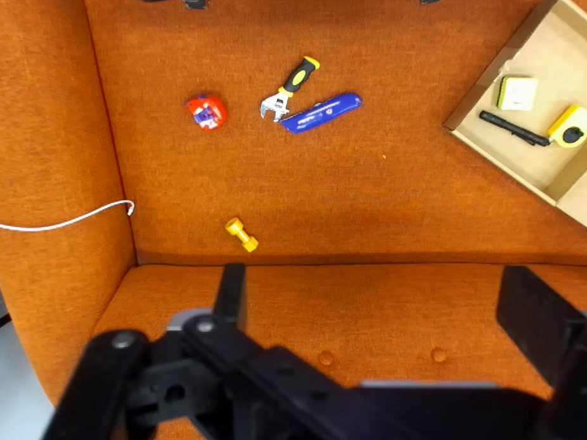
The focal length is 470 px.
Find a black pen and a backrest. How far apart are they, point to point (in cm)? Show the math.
Black pen: at (513, 128), depth ≈ 79.2 cm
Backrest: at (378, 324), depth ≈ 75.2 cm
Offset across the image ≈ 40.3 cm
Depth offset = 79.2 − 75.2 = 4.0 cm
Distance = √(offset across the image² + depth offset²) = √(40.3² + 4.0²) = 40.5 cm
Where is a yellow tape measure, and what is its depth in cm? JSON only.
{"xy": [573, 125], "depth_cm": 78.0}
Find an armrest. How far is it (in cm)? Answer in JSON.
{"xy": [23, 120], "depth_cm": 68.6}
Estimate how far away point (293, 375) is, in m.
0.090
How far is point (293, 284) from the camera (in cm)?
85.0
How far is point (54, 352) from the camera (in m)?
0.834
